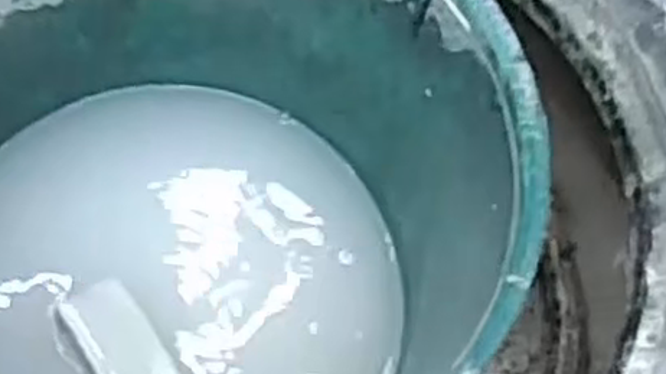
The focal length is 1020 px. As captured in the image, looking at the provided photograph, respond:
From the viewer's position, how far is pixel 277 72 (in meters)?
0.61

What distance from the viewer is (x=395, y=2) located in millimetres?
504

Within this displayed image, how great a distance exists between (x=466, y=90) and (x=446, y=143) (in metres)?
0.04

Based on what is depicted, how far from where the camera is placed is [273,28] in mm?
568

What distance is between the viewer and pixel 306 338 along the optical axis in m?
0.58

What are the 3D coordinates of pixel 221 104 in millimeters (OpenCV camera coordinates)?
(-70, -51, 627)

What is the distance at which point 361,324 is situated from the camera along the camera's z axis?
0.58 metres

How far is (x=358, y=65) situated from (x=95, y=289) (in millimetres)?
190

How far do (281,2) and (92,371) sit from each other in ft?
0.73

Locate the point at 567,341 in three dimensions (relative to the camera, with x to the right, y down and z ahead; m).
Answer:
(0.152, 0.102, 0.690)

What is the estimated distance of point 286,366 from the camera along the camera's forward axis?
0.57 meters

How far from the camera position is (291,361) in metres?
0.57

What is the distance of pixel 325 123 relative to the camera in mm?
614

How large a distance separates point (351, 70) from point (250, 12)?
0.06 m

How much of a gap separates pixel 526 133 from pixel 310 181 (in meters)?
0.21

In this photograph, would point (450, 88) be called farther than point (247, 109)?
No

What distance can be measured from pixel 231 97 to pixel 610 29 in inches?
8.77

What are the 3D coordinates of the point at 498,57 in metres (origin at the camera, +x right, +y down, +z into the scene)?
(0.069, -0.055, 0.450)

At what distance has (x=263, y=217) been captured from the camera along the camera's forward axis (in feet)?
2.01
